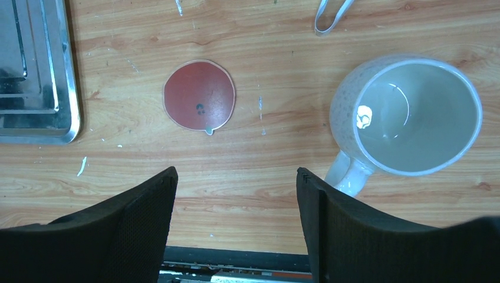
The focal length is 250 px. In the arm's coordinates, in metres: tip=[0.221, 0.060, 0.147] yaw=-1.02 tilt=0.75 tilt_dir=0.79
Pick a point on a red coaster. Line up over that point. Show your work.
Red coaster: pixel (198, 89)
Going straight down, the gripper lands at: (269, 140)
Error right in the picture ≈ -0.082 m
Error up in the picture ≈ 0.056 m
Picture right, in the arm's axes = (cos(yaw), sin(yaw)) = (cos(-1.02), sin(-1.02)) = (0.523, -0.852)
Picture up, in the arm's axes = (-sin(yaw), cos(yaw)) = (0.852, 0.523)
Move = error right * picture right + error up * picture up = -0.082 * (0.523, -0.852) + 0.056 * (0.852, 0.523) = (0.005, 0.099) m
Target = tip + move = (0.221, 0.060) + (0.005, 0.099) = (0.226, 0.159) m
Length of the move = sqrt(0.005^2 + 0.099^2) = 0.099 m
Lined up before moving (within 0.02 m)? 0.099 >= 0.02, so no
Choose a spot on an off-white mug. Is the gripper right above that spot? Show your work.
Off-white mug: pixel (407, 109)
Going straight down, the gripper lands at: (269, 140)
Error right in the picture ≈ 0.133 m
Error up in the picture ≈ 0.035 m
Picture right, in the arm's axes = (cos(yaw), sin(yaw)) = (cos(-1.02), sin(-1.02)) = (0.523, -0.852)
Picture up, in the arm's axes = (-sin(yaw), cos(yaw)) = (0.852, 0.523)
Move = error right * picture right + error up * picture up = 0.133 * (0.523, -0.852) + 0.035 * (0.852, 0.523) = (0.099, -0.095) m
Target = tip + move = (0.221, 0.060) + (0.099, -0.095) = (0.320, -0.035) m
Length of the move = sqrt(0.099^2 + (-0.095)^2) = 0.137 m
Lined up (within 0.02 m)? 0.137 >= 0.02, so no
